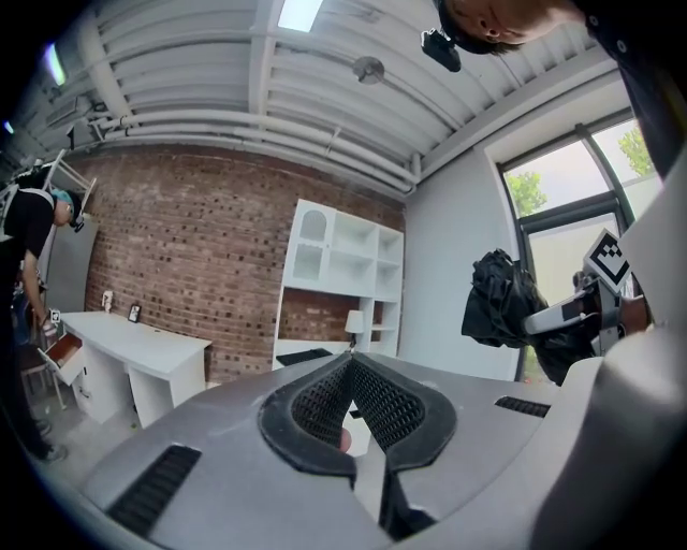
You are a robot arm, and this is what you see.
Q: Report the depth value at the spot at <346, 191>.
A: 1.65 m
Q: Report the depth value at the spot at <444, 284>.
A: 1.35 m
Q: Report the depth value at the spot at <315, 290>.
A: 1.11 m
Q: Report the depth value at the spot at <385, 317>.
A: 1.50 m
